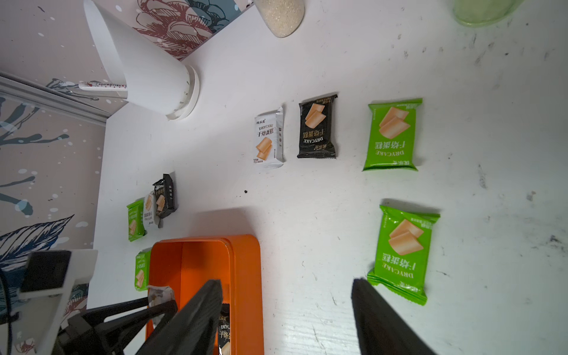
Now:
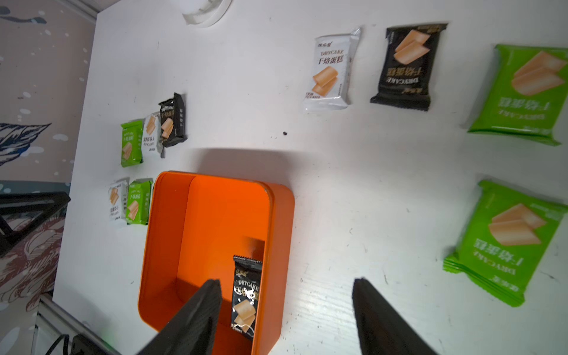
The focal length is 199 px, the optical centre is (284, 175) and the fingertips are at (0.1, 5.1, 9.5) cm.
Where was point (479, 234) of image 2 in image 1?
[384, 249]
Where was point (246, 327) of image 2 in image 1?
out of view
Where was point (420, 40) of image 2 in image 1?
[319, 110]
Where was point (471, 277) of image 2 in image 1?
[387, 286]
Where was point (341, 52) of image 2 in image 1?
[272, 125]
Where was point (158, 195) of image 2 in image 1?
[153, 262]
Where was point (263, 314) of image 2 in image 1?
[236, 350]
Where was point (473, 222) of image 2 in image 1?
[379, 240]
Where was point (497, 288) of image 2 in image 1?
[406, 291]
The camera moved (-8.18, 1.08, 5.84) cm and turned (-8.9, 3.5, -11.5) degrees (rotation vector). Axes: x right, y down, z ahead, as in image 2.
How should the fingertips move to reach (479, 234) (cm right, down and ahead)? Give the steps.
Match in image 1: (384, 249)
Lens distortion: small
Without the rotation = (384, 249) rotated by (8.9, -3.5, 11.5) degrees = (352, 230)
Parallax in x = 352 - 479 = -127 px
Pixels from centre = 352 - 284 = 68 px
Depth = (focal length * move right - pixels from centre * move ahead) / parallax = (199 * (-8.18) - 68 * 5.84) / (-127) = (-1627.82 - 397.12) / (-127) = -2024.94 / (-127) = 15.9 cm
Right of the camera ~ 15.6 cm
Down from the camera ~ 4.4 cm
From the fingertips = (right, down, depth) - fingertips = (15.6, 4.4, 15.9) - (0.1, 5.1, 9.5) = (15.5, -0.7, 6.4) cm
If I closed now, would that point be between the fingertips? no
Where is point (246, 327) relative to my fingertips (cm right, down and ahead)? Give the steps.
Match in image 1: out of view, so can't triangulate
Estimated depth ~ 22.3 cm
Right of the camera ~ -4.2 cm
Down from the camera ~ 15.9 cm
From the fingertips = (right, down, depth) - fingertips = (-4.2, 15.9, 22.3) - (0.1, 5.1, 9.5) = (-4.3, 10.8, 12.8) cm
If I closed now, would that point be between the fingertips? no
